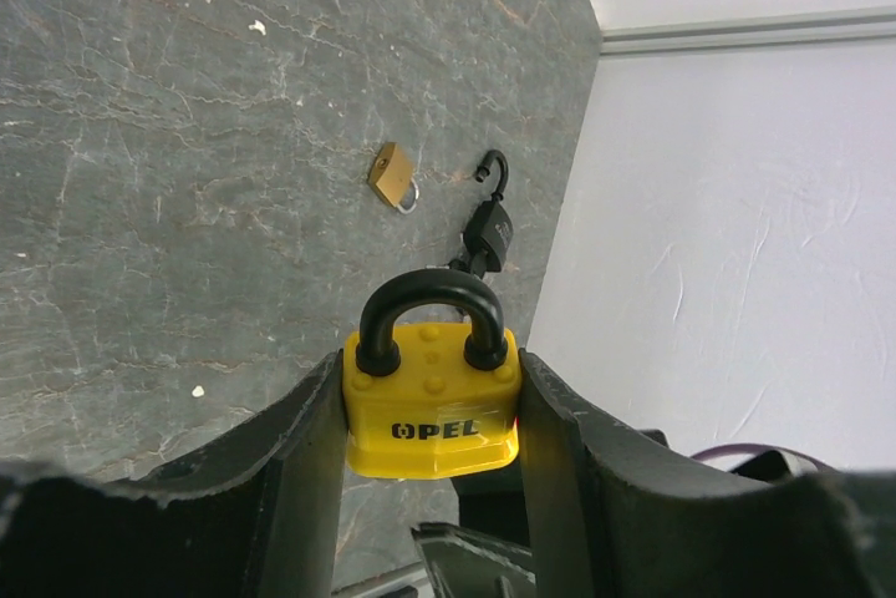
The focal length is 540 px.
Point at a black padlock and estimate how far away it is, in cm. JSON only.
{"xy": [488, 231], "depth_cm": 51.1}
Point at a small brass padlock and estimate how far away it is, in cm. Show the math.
Location: (392, 175)
Endpoints: (386, 203), (395, 142)
Size in pixels = √((395 − 386)² + (203 − 142)²) = 62 px
Physical size ≈ 4.5 cm
Depth = focal length × physical size ÷ size in pixels = 540 × 4.5 ÷ 62 = 39.2 cm
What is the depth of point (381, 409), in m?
0.129
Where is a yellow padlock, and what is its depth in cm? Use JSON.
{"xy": [432, 417], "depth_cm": 13.2}
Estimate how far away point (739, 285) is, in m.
0.649
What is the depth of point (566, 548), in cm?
8.8
